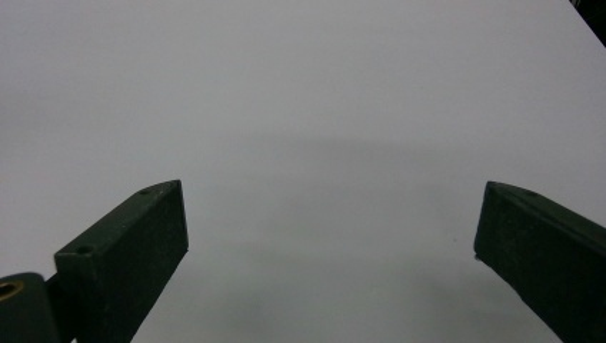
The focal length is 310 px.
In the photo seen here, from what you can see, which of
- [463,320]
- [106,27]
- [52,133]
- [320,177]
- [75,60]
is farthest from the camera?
[106,27]

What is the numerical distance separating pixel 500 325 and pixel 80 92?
9.59 inches

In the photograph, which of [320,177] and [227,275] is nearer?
[227,275]

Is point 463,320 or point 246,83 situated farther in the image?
point 246,83

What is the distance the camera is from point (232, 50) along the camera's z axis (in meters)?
0.214

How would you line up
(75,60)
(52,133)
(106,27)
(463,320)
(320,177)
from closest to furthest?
(463,320) → (320,177) → (52,133) → (75,60) → (106,27)

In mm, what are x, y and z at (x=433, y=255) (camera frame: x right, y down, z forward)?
(49, 31, 115)

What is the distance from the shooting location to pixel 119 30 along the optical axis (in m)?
0.241

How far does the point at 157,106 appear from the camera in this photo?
0.179 meters

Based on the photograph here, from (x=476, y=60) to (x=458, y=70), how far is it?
0.018m

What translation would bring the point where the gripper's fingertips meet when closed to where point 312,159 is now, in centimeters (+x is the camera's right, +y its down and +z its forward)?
(-0.4, -1.2, 3.5)

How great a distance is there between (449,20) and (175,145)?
0.684 feet

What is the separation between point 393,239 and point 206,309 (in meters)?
0.073

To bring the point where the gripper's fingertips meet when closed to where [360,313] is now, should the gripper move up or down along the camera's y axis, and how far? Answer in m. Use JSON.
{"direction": "down", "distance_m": 0.041}

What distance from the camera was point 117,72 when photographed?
20.4 cm

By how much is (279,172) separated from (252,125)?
0.036 meters

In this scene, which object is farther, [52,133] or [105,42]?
[105,42]

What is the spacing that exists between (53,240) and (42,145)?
0.218ft

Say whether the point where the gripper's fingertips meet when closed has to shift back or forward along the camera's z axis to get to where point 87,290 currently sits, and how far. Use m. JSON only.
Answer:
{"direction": "back", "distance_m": 0.061}

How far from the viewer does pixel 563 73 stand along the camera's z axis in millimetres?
179

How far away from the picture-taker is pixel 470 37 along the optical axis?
209 millimetres

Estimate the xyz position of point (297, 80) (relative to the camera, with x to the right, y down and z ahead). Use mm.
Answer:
(-3, -55, 188)

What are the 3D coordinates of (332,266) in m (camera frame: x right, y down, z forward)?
(0.011, 0.035, 0.115)

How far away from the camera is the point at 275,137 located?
0.158 meters

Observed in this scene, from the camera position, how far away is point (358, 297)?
0.107m

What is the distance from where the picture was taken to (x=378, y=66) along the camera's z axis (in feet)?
0.633

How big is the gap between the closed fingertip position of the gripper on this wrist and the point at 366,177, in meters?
0.034
